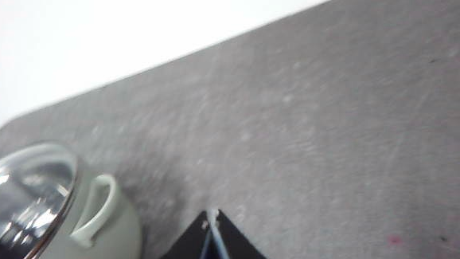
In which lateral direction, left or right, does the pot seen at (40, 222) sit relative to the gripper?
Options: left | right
left

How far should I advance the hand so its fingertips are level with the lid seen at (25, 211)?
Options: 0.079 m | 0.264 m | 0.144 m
0.264 m

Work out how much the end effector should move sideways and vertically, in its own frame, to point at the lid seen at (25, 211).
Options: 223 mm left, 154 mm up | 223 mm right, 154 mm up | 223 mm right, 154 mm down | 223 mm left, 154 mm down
223 mm left, 154 mm down

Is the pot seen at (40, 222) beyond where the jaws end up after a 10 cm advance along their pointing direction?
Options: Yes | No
Yes

